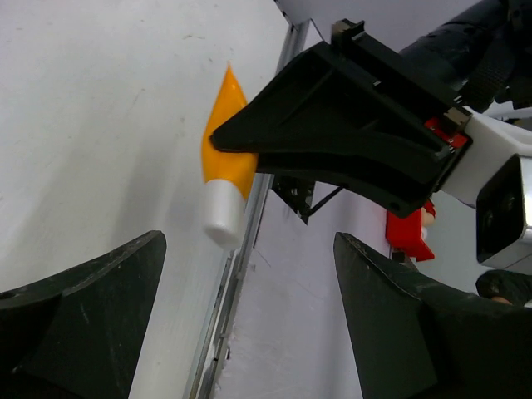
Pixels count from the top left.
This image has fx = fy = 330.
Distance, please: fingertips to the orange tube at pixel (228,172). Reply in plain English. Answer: 44 millimeters in a straight line.
